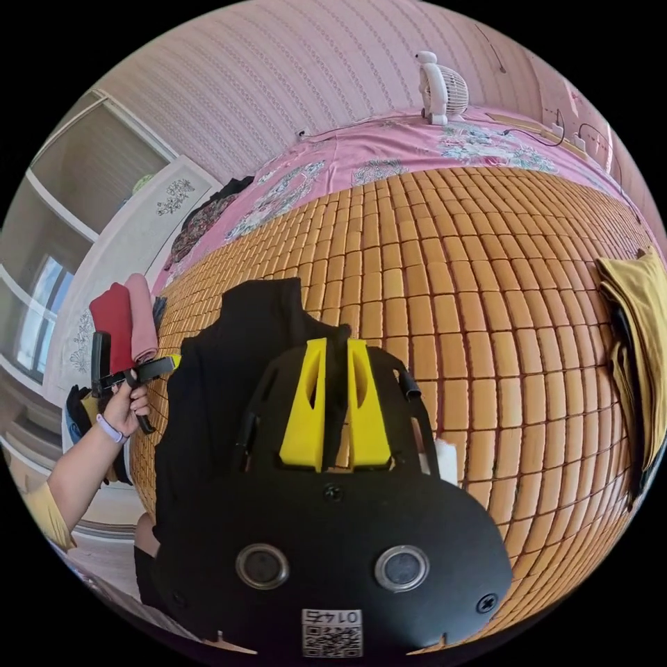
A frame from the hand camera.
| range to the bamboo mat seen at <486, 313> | 134 millimetres |
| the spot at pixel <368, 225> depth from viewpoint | 230 millimetres |
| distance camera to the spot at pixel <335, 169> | 364 millimetres |
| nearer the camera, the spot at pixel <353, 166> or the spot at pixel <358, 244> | the spot at pixel <358, 244> |
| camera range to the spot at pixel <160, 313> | 512 millimetres |
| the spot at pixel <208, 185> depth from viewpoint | 999 millimetres |
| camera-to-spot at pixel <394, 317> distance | 169 millimetres |
